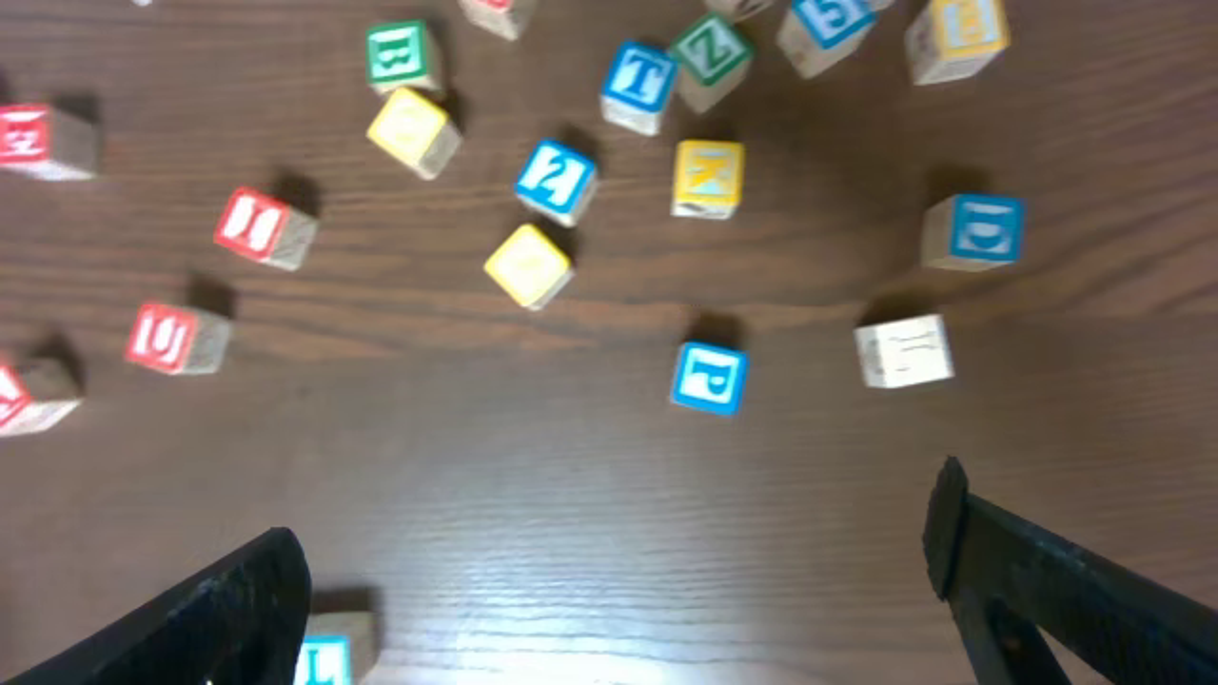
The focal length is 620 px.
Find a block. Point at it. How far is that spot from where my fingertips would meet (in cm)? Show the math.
Where the fingertips would meet: at (601, 566), depth ≈ 9.5 cm
Block: at (636, 94), depth ≈ 30.2 cm
Ahead = object depth - fingertip depth = 30.2 - 9.5 = 20.7 cm
Right of the fingertips ≈ 1.7 cm
Down from the fingertips ≈ -15.5 cm
Straight-line distance = √(ahead² + right² + down²) = √(20.7² + 1.7² + (-15.5)²) = 25.9 cm
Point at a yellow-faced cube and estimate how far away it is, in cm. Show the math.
Pixel: (708, 183)
Opposite edges: (705, 218), (712, 140)
Apparent size = √((712 - 705)² + (218 - 140)²) = 78 px
Physical size ≈ 3.8 cm
Depth = focal length × physical size / apparent size = 620 × 3.8 / 78 = 30.2 cm
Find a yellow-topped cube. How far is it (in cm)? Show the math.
Pixel: (412, 132)
Opposite edges: (382, 108), (452, 157)
Apparent size = √((452 - 382)² + (157 - 108)²) = 85 px
Physical size ≈ 4.2 cm
Depth = focal length × physical size / apparent size = 620 × 4.2 / 85 = 30.6 cm
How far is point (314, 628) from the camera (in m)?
0.310
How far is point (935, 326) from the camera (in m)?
0.289
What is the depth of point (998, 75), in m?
0.324
